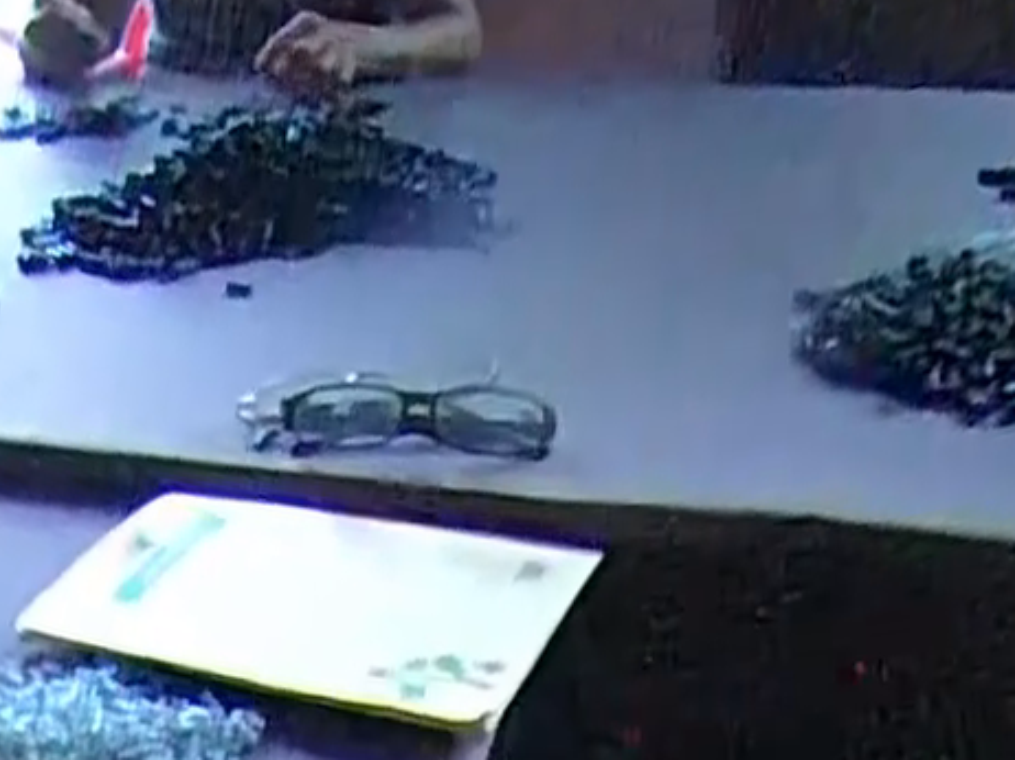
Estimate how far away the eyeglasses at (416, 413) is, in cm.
72.9
